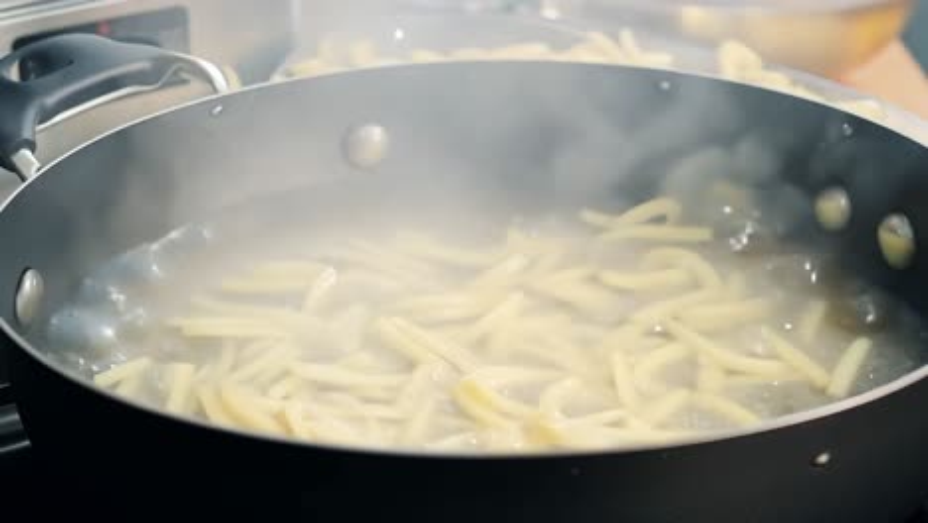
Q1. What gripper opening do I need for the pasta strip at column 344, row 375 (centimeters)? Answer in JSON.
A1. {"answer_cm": 0.5}

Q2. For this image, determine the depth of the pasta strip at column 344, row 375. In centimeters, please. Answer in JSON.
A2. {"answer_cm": 55.4}

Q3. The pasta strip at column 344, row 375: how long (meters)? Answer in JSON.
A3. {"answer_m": 0.036}

